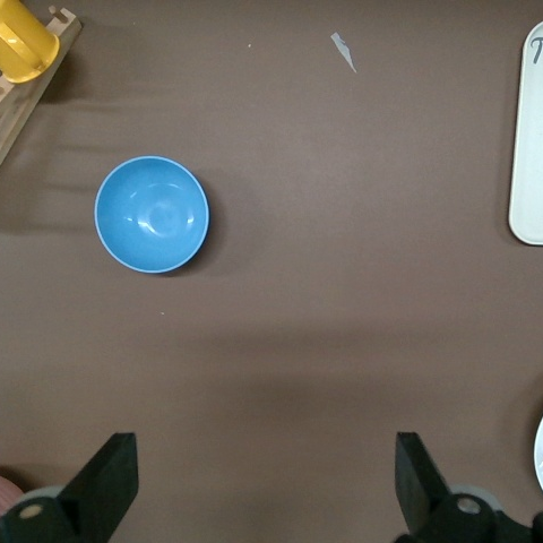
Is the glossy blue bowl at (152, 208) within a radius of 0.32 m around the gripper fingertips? no
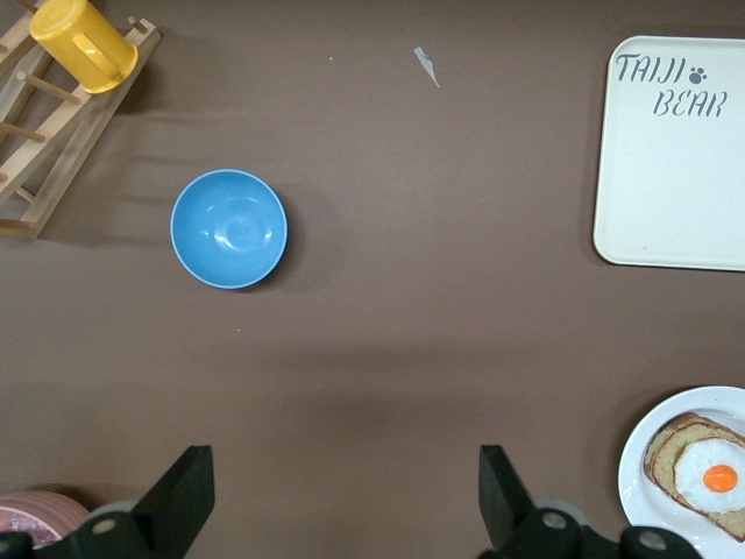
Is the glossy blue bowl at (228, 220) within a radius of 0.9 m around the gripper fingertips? yes
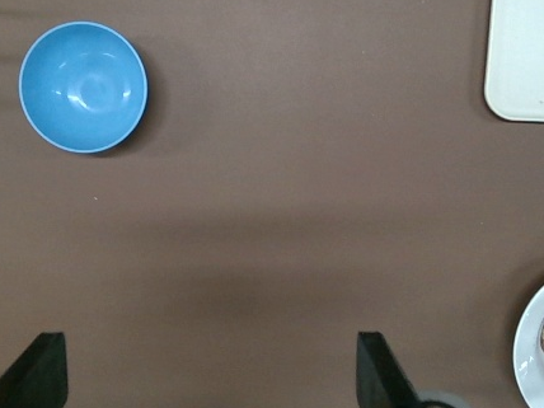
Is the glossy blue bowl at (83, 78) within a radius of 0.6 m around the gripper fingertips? yes
